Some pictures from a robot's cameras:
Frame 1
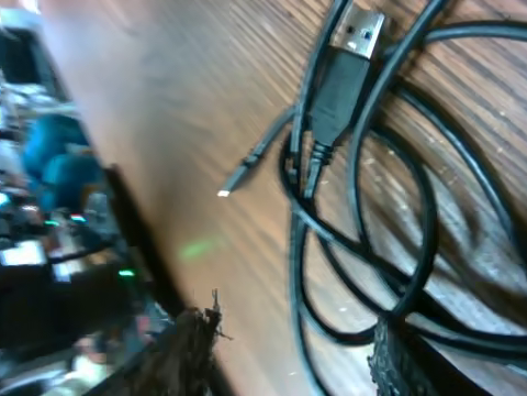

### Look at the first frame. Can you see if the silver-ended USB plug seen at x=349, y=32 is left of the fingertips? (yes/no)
no

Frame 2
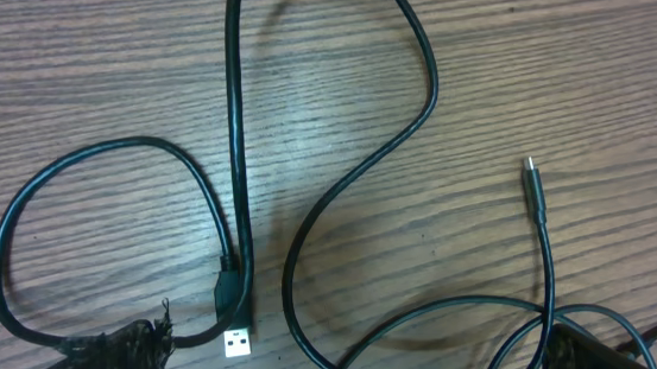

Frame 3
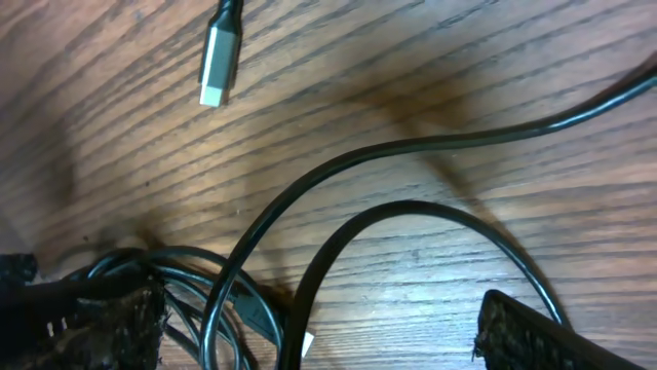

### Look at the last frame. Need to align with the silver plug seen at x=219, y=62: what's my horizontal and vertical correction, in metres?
left: 0.040 m / up: 0.061 m

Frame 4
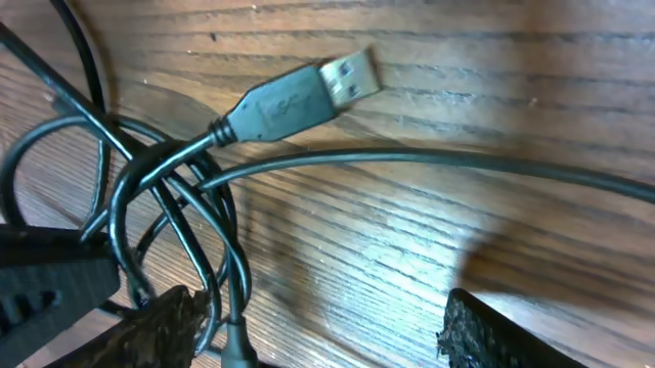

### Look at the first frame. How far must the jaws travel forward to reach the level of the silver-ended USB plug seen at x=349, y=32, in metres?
0.055 m

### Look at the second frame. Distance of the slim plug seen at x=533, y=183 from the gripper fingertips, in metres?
0.151 m

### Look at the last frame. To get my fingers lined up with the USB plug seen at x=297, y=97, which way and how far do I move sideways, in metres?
left: 0.008 m

